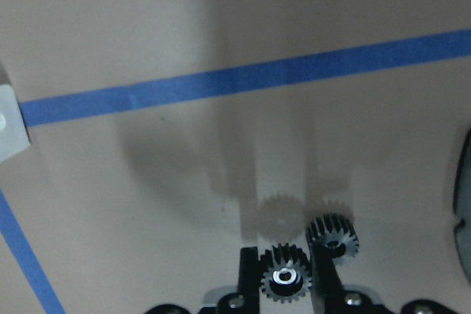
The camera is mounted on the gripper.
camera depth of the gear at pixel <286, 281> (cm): 15.4
